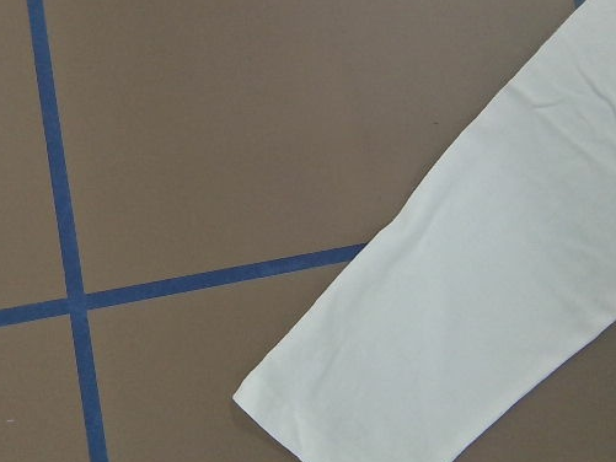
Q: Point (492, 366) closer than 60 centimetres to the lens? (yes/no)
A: yes
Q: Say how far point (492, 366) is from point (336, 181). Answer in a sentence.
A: The estimated distance from point (336, 181) to point (492, 366) is 16.2 centimetres.
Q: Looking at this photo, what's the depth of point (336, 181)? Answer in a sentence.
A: The z-distance from the camera to point (336, 181) is 38.8 centimetres.
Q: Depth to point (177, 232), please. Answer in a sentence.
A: Point (177, 232) appears at a camera distance of 36.2 centimetres.
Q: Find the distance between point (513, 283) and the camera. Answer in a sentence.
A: The z-distance from the camera to point (513, 283) is 40.1 centimetres.
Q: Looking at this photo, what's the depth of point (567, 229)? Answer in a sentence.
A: In this image, the depth of point (567, 229) is roughly 41.7 centimetres.
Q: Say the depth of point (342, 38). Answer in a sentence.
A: Relative to the camera, point (342, 38) sits at a depth of 40.4 centimetres.
